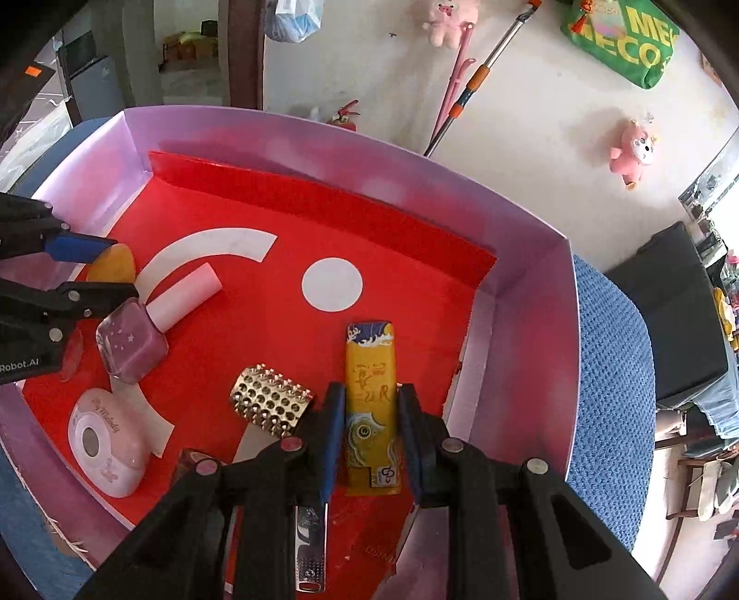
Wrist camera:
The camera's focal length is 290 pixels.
### How long would a straight line from the spot at (513,318) to the red liner at (277,333) be?
a: 5.9 cm
b: 11.7 cm
b

### Distance from camera: which is greater, the spot at (278,424) or the red liner at (277,333)?
a: the red liner at (277,333)
b: the spot at (278,424)
a

### Depth of the spot at (367,121) from the viewer?
a: 196.1 cm
b: 91.5 cm
c: 420.3 cm
b

### which is nearer, the spot at (265,470) or the spot at (156,450)
a: the spot at (156,450)
b: the spot at (265,470)
b

### How far back from the lens is the spot at (513,318)?
a: 13.0 cm
b: 27.7 cm
c: 6.1 cm
a

### Straight-line distance, the spot at (539,343) to the spot at (278,424)?
a: 29.3 cm
b: 11.0 cm
c: 18.0 cm
b

